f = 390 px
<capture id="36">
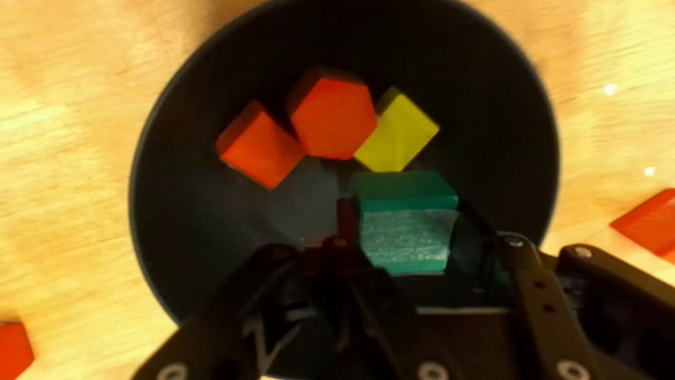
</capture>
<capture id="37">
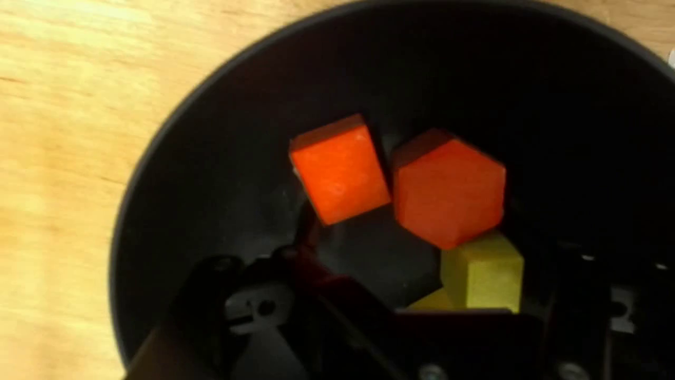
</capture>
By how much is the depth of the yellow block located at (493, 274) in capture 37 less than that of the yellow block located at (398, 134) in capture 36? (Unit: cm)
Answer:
5.1
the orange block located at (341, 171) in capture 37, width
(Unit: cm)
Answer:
2.8
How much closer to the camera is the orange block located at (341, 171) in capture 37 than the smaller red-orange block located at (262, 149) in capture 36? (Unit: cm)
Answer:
3.4
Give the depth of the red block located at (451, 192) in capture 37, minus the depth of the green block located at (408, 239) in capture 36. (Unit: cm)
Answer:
-2.7
